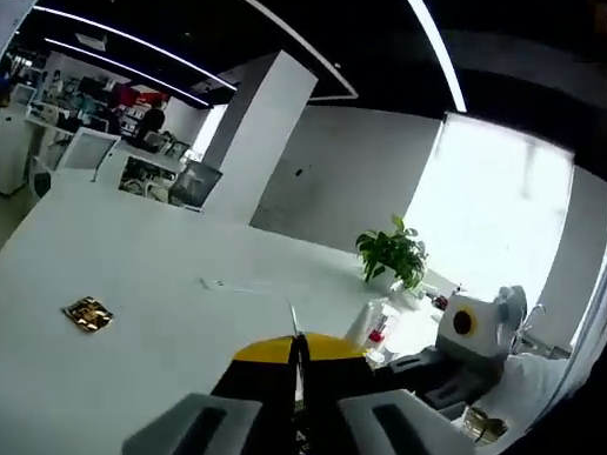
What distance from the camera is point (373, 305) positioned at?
28.4cm

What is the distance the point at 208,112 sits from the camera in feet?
15.265

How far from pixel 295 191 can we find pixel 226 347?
131.12 inches

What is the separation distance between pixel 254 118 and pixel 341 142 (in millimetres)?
1286

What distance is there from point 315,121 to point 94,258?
12.605 feet

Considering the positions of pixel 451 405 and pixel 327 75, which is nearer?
pixel 451 405

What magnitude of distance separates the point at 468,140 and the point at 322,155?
2024 mm

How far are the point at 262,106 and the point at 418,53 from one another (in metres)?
1.909

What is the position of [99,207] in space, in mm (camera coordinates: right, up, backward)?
(-591, 54, -539)

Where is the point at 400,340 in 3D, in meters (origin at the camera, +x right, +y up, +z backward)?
(0.291, -0.337, -0.647)

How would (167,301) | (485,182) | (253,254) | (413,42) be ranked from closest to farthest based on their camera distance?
(167,301) → (253,254) → (413,42) → (485,182)

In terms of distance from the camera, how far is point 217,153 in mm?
2765

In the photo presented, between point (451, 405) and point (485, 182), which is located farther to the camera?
point (485, 182)

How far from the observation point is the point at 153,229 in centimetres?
62.1

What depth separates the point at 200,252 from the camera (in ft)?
2.156

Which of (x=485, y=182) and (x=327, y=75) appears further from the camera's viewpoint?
(x=327, y=75)

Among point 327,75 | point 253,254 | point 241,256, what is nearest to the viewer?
point 241,256

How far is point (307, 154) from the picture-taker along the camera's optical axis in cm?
364.1

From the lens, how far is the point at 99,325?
0.230m

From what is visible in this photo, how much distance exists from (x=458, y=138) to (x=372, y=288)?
2.364 meters

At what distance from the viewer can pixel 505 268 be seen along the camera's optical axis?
5.936 ft

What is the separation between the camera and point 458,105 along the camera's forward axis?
1.988 metres

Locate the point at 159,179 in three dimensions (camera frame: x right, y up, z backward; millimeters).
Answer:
(-1749, 580, -2615)
